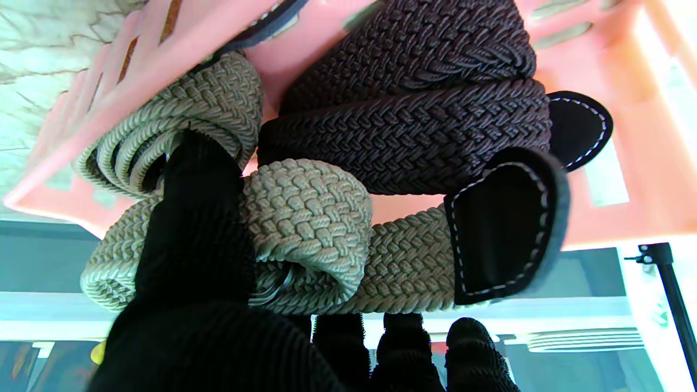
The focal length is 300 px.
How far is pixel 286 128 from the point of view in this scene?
0.120 metres

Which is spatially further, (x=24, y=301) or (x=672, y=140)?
(x=24, y=301)

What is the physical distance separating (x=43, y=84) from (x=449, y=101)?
182 mm

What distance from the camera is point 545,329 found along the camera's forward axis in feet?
1.563

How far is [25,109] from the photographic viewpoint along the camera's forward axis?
155mm

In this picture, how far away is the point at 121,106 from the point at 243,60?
0.167 ft

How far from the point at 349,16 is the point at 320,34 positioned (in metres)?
0.013

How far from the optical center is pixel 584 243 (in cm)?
11.4

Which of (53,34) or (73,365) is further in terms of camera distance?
(73,365)

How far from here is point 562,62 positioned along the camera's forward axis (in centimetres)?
12.1

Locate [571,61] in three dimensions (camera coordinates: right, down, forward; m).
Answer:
(0.093, -0.059, 0.119)

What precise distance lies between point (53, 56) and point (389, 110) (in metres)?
0.142

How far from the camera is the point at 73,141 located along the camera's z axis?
9.3cm

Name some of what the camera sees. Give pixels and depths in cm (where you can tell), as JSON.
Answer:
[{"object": "brown belt", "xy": [413, 124], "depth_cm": 9.6}, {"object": "beige belt", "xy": [311, 213]}]

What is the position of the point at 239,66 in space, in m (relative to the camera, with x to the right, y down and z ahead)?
(-0.039, -0.054, 0.114)

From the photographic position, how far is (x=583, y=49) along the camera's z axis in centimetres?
11.6

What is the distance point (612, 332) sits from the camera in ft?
1.590

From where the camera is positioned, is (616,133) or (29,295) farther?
(29,295)
